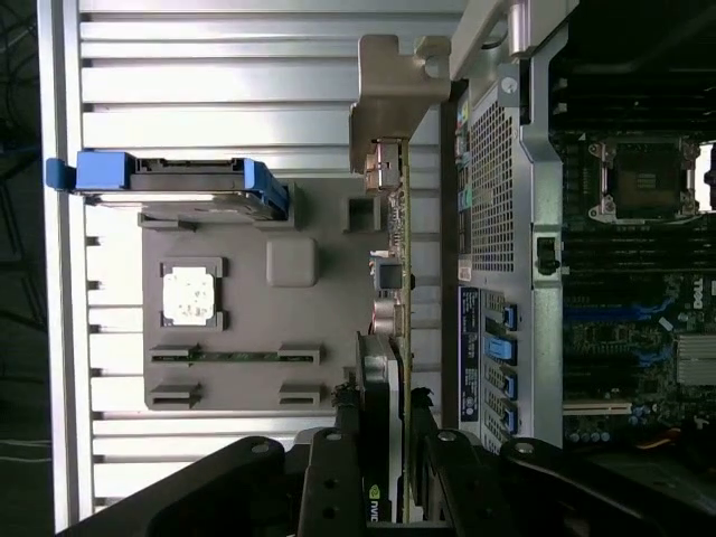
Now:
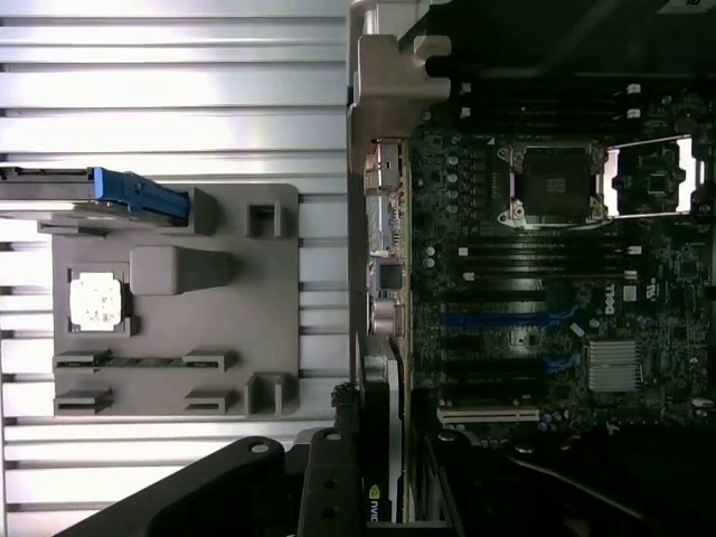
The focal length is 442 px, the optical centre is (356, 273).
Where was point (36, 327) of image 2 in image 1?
[123, 321]
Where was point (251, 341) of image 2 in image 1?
[340, 336]
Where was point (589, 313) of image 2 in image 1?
[677, 308]
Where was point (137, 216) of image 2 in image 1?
[258, 208]
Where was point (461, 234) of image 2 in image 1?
hidden
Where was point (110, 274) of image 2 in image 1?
[203, 269]
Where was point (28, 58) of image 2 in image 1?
[118, 53]
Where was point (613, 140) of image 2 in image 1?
[704, 135]
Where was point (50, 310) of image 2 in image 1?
[140, 305]
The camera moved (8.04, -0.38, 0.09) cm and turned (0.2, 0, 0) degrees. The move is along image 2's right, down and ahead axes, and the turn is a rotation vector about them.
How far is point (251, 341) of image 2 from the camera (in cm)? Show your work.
In image 1: (340, 336)
Lens distortion: small
Corrected for the turn = (340, 336) rotated by (-0.2, 0, 0) degrees = (340, 338)
Parallax in x = 340 - 251 = 89 px
Pixels from centre = 340 - 356 = -16 px
Depth = (focal length · move right - pixels from centre · move ahead) / parallax = (442 · 8.04 - (-16) · 0.09) / 89 = (3553.68 - (-1.44)) / 89 = 3555.12 / 89 = 39.9 cm
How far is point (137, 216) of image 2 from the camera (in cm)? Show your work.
In image 1: (258, 208)
Lens distortion: small
Corrected for the turn = (258, 208) rotated by (-0.2, 0, 0) degrees = (258, 210)
Parallax in x = 258 - 137 = 121 px
Pixels from centre = 258 - 356 = -98 px
Depth = (focal length · move right - pixels from centre · move ahead) / parallax = (442 · 8.04 - (-98) · 0.09) / 121 = (3553.68 - (-8.82)) / 121 = 3562.5 / 121 = 29.4 cm
